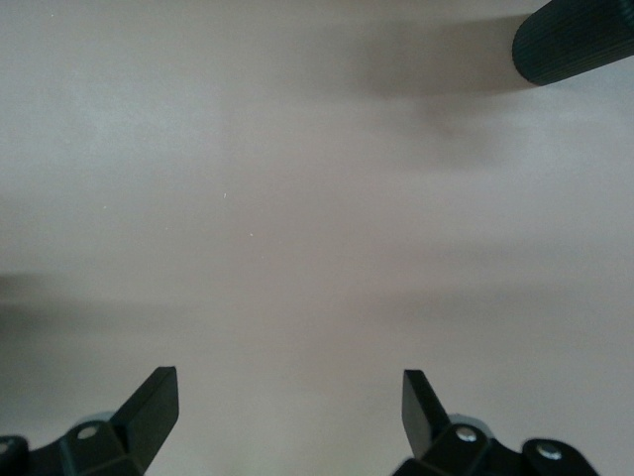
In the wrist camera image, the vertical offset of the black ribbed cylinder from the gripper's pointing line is 24 centimetres up.
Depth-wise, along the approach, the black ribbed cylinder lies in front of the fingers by 25 centimetres.
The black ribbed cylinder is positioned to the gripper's right.
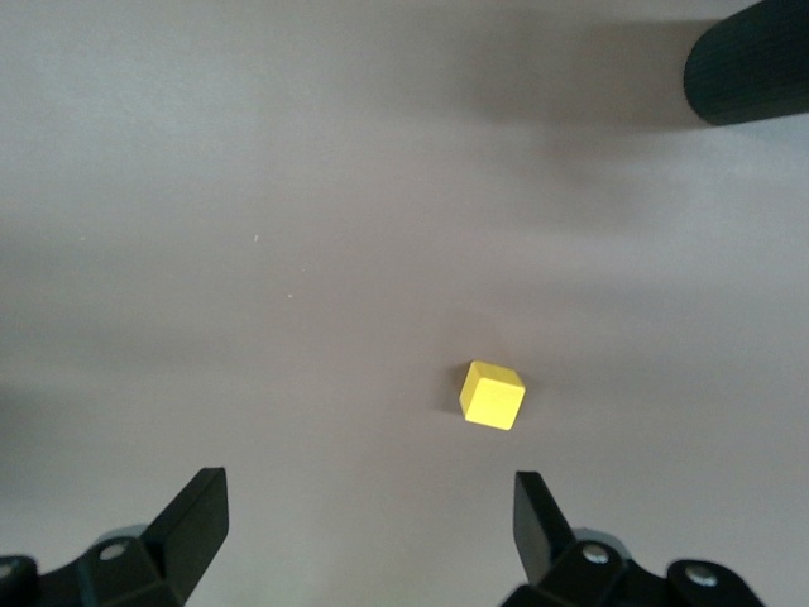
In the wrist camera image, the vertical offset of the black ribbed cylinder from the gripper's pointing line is 22 centimetres up.
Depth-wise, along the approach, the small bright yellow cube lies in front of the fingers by 31 centimetres.
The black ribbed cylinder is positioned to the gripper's right.
